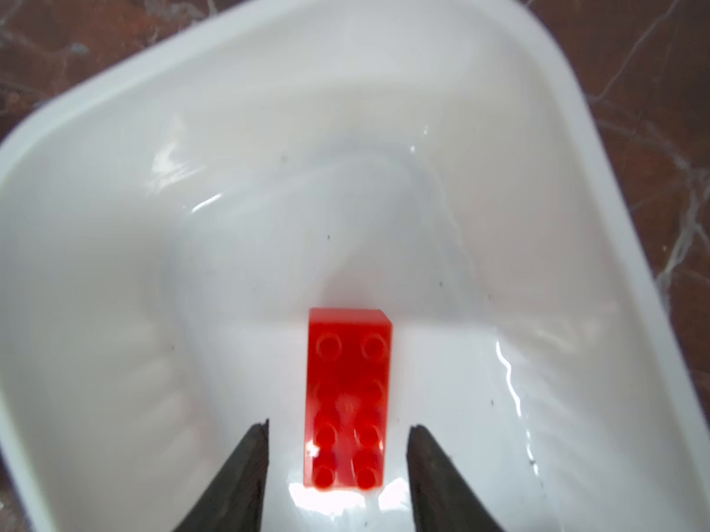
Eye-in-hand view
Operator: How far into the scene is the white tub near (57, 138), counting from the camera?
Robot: around 0.071 meters
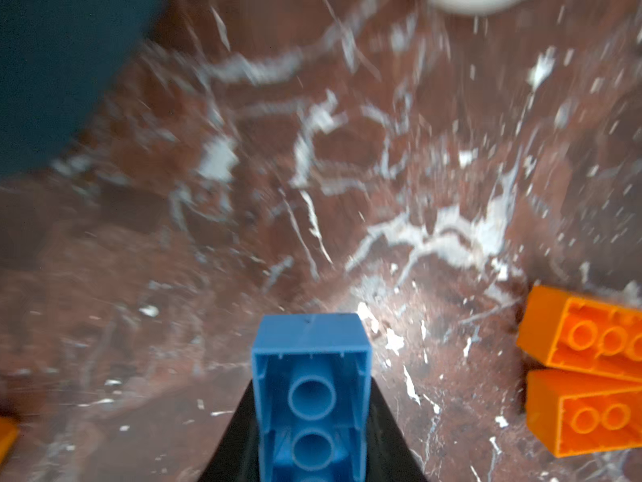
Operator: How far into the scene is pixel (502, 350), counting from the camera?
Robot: around 0.152 meters
